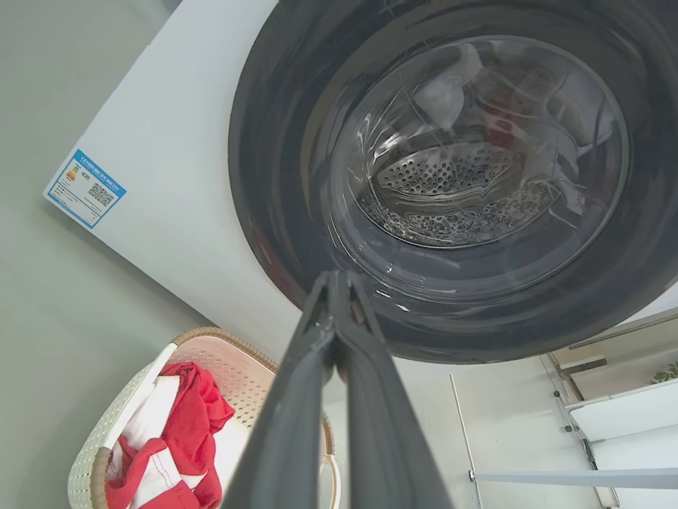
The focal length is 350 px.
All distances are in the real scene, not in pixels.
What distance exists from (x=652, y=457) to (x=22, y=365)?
12.189 feet

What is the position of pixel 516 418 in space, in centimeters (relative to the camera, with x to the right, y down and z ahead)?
(95.8, 88.5, 180.0)

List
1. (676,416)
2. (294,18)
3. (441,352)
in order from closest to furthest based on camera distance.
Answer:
1. (294,18)
2. (441,352)
3. (676,416)

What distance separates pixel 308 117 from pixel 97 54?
0.60 m

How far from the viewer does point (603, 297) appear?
38.5cm

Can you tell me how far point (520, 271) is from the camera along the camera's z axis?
42.5cm

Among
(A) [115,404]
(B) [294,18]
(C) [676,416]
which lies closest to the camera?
(B) [294,18]

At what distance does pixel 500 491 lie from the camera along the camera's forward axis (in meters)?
1.23

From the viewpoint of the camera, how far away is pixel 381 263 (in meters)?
0.44

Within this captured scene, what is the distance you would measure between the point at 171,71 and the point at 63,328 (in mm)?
343

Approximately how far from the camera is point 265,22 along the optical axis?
10.25 inches

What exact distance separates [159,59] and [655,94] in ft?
1.36

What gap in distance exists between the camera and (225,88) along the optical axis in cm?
31.4

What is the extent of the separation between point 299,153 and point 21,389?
1.314ft

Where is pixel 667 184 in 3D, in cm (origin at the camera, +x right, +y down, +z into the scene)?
(29.5, -6.4, 30.4)

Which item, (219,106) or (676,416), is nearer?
(219,106)

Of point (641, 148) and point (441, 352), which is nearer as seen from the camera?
point (641, 148)

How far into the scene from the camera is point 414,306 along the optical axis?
0.45 metres

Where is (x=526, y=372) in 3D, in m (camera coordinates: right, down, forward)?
(1.377, 0.864, 2.478)

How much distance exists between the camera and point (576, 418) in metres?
2.70

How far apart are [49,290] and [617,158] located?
65.3 centimetres

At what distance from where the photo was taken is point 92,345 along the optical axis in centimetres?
43.4

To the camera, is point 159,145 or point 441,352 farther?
point 441,352
